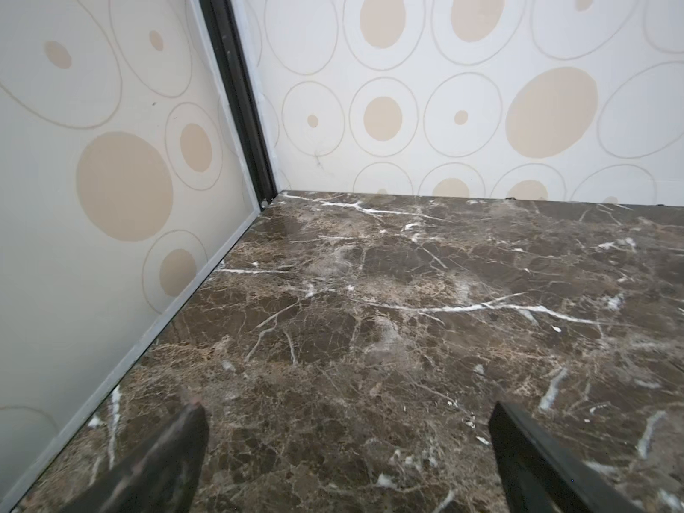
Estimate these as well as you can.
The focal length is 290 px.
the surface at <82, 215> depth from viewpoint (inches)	10.7
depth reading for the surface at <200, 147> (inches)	15.8
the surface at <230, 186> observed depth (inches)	18.4
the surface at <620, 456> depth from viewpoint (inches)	6.7
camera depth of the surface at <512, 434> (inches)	3.2
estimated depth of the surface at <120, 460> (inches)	8.0
